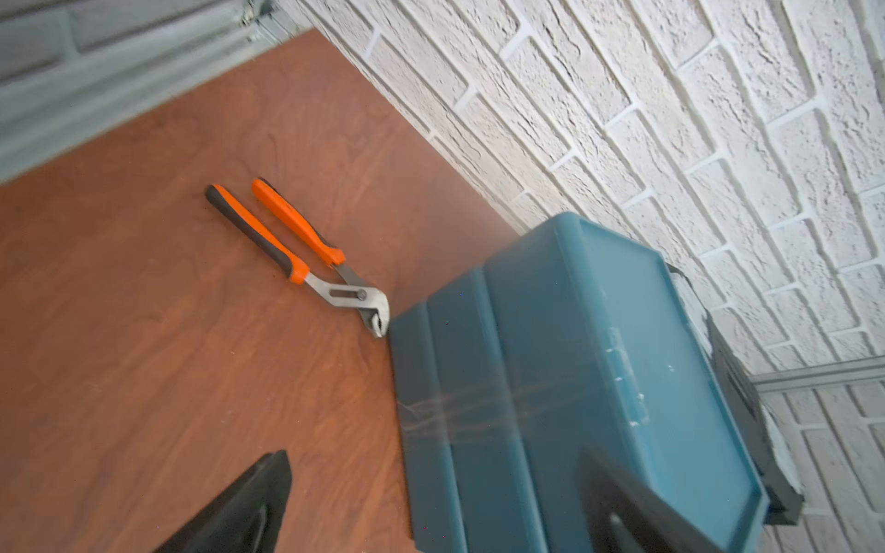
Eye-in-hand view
<question>How deep is the orange-handled pliers at 331,291 relative to the fingertips, in the gripper's pointing direction?</question>
<answer>21.6 centimetres</answer>
<question>In the left-right direction, how far is the orange-handled pliers at 331,291 from the fingers?</question>
<answer>left 11.1 centimetres</answer>
